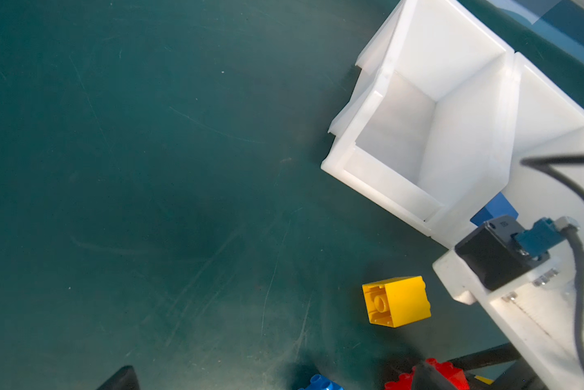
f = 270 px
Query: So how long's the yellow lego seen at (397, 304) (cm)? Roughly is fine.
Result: 5cm
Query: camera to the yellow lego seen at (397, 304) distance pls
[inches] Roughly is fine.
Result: 9in
